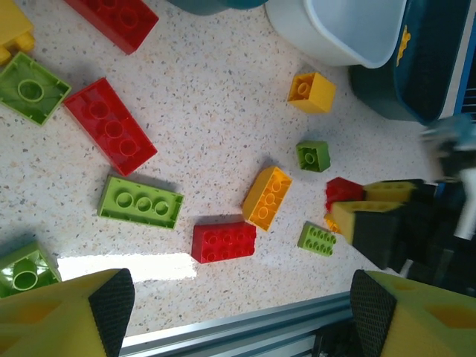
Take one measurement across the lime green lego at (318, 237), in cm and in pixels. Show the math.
True size ≈ 3.1 cm
Opposite edges: (313, 251), (322, 229)
Size in pixels = sqrt((322 - 313)^2 + (251 - 229)^2) = 24 px
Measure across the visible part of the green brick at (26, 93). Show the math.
True size ≈ 3.1 cm
Opposite edges: (14, 110), (45, 68)
Size in pixels = sqrt((45 - 14)^2 + (110 - 68)^2) = 52 px
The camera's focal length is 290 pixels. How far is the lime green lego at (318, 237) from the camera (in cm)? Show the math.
Distance = focal length * true size / size in pixels = 290 * 3.1 / 24 = 37.5 cm
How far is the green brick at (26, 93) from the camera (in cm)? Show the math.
Distance = focal length * true size / size in pixels = 290 * 3.1 / 52 = 17.3 cm
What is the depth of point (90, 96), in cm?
19.2
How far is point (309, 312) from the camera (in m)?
0.416
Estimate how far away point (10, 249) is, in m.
0.196
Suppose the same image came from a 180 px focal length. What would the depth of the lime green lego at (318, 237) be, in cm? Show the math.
Distance = focal length * true size / size in pixels = 180 * 3.1 / 24 = 23.2 cm
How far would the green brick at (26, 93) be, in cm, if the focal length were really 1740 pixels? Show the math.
Distance = focal length * true size / size in pixels = 1740 * 3.1 / 52 = 103.7 cm
